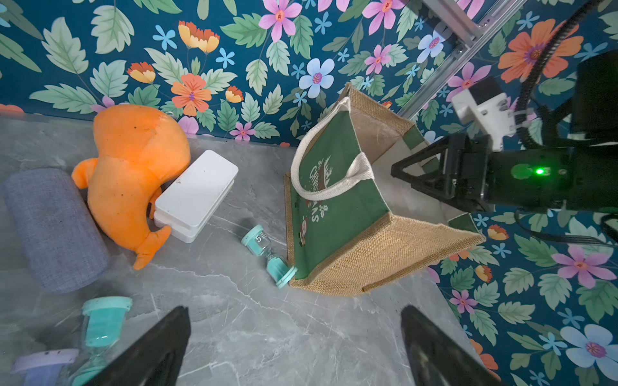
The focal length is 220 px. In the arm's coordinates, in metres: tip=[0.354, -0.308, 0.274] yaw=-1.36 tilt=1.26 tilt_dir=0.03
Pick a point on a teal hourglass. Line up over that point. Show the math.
Teal hourglass: pixel (269, 256)
Where the gripper would land: (198, 374)
Offset right in the picture: about 0.067 m
Offset up in the picture: about 0.151 m
Picture right, in the arm's axes = (cos(yaw), sin(yaw)) = (cos(-1.36), sin(-1.36)) = (0.209, -0.978)
Picture up, in the arm's axes = (-sin(yaw), cos(yaw)) = (0.978, 0.209)
Move = offset right * picture right + offset up * picture up = 0.067 * (0.209, -0.978) + 0.151 * (0.978, 0.209) = (0.162, -0.034) m
Goal = tip + move = (0.354, -0.308) + (0.162, -0.034) = (0.516, -0.342) m
Distance to move = sqrt(0.162^2 + (-0.034)^2) = 0.166 m
Lined up before moving (within 0.02 m)? 0.166 >= 0.02, so no
